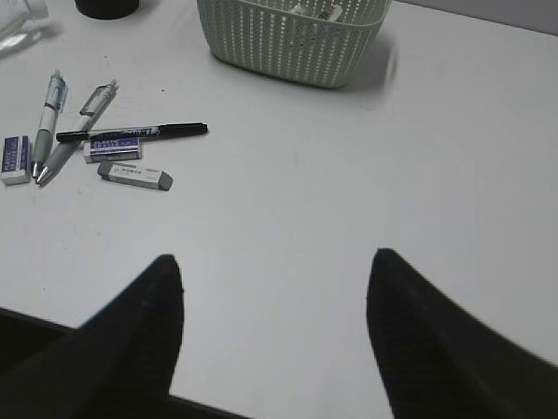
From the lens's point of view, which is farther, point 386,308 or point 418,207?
point 418,207

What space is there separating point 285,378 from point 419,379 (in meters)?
0.26

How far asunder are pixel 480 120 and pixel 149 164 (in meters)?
0.36

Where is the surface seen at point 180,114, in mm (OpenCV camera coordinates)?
(-103, -99, 475)

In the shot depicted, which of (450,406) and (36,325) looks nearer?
(450,406)

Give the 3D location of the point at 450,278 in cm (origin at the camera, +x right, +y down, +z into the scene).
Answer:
(14.5, 5.8, 39.0)

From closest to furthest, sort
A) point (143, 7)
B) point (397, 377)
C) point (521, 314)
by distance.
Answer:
point (397, 377) → point (521, 314) → point (143, 7)

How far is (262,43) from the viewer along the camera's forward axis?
477 millimetres

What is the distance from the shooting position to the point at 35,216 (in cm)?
38.9

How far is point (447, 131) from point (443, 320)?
0.45m

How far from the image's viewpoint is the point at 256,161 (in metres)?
0.45

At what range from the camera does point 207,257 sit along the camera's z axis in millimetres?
381

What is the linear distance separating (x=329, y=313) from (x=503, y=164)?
25.7cm

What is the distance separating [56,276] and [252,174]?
186 millimetres

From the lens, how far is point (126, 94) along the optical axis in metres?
0.48

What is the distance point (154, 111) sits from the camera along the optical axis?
0.47m

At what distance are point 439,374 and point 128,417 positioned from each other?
0.05 meters

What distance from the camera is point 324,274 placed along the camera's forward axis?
38.1 centimetres

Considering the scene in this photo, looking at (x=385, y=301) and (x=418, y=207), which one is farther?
(x=418, y=207)

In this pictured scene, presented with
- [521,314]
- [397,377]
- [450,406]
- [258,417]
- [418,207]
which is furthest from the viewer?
[418,207]

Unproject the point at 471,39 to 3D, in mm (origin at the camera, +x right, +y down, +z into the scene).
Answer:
(258, -228, 608)

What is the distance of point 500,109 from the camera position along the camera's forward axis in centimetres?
52.6

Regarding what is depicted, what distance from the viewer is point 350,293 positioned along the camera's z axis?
373 millimetres
